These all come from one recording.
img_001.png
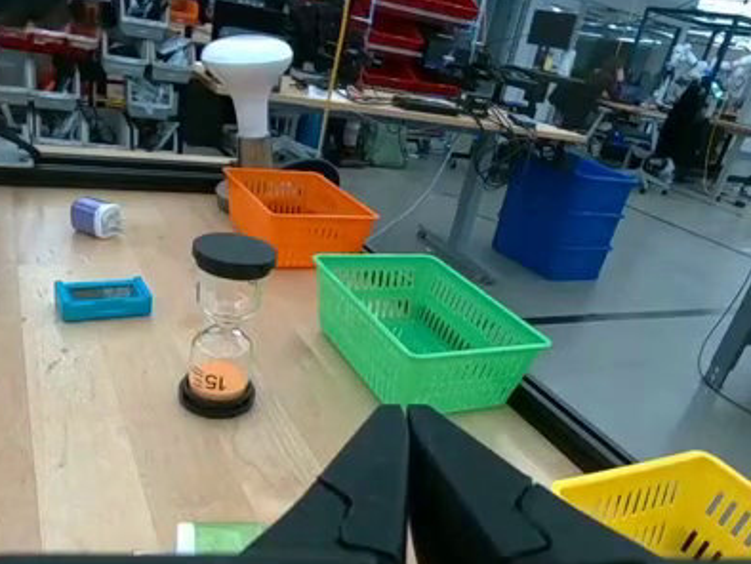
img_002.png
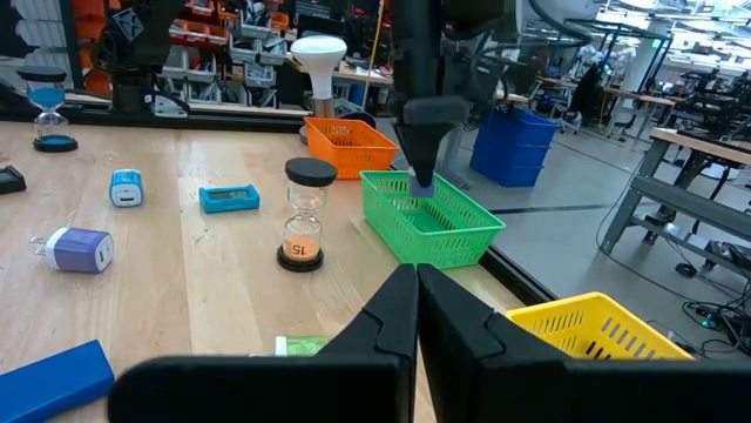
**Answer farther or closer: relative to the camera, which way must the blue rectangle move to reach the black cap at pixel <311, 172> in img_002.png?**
farther

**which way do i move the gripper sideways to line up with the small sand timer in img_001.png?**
left

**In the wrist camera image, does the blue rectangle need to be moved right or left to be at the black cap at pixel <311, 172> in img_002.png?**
right

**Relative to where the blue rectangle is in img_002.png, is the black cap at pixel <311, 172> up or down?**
up

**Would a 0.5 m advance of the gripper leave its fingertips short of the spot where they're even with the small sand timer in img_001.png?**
no

